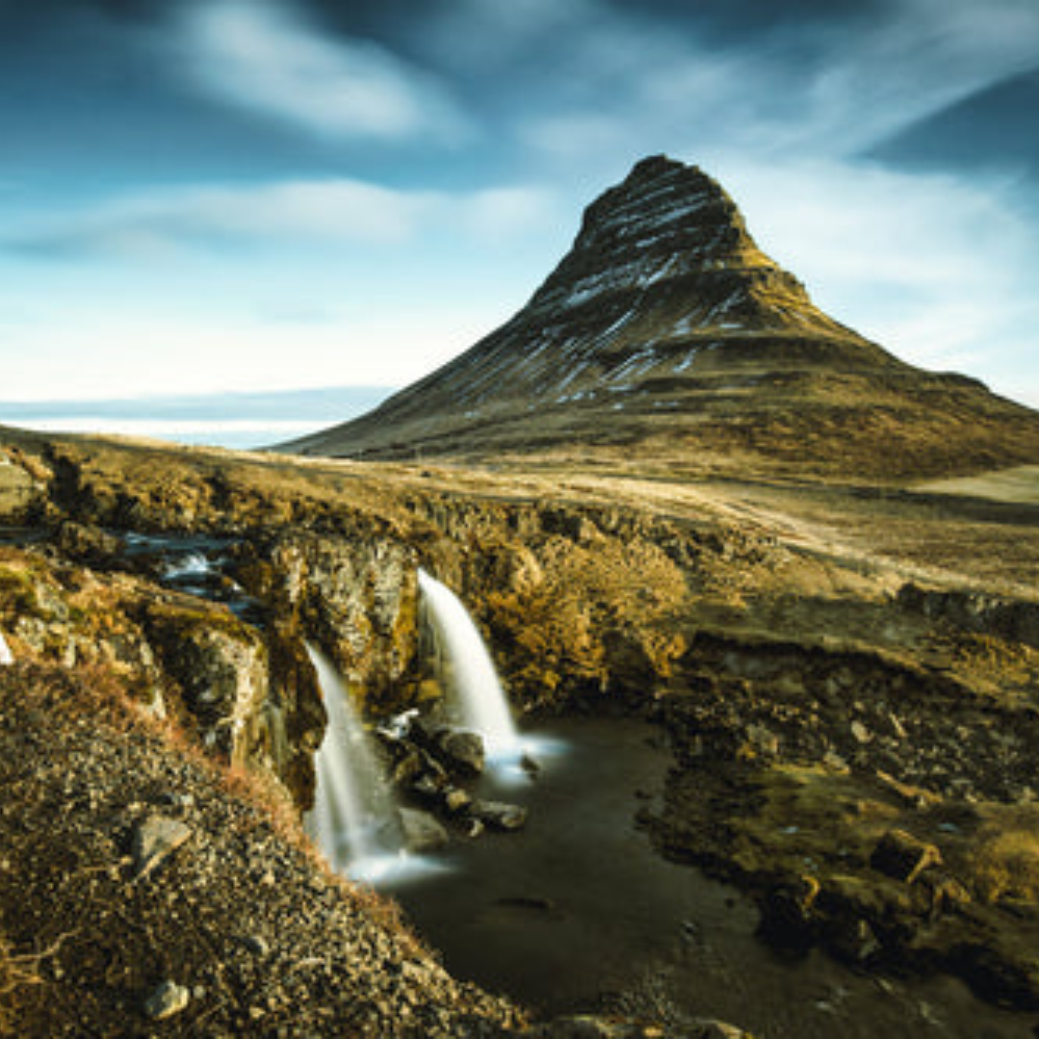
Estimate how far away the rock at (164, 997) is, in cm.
461.9
